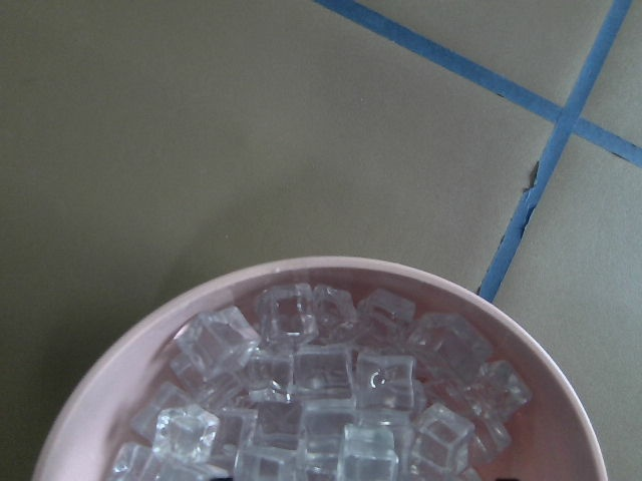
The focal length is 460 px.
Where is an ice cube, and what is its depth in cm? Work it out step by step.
Position in the image: (219, 340)
Endpoints: (192, 361), (246, 320)
Span in the image = √((246 - 192)² + (361 - 320)²) = 68 px
Real span ≈ 2.9 cm
Depth = focal length × real span / span in the image = 460 × 2.9 / 68 = 19.6 cm
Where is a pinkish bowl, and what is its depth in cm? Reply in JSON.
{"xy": [556, 446], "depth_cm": 18.2}
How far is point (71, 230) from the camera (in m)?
0.246
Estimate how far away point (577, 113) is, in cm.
26.1
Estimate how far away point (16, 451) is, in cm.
24.6
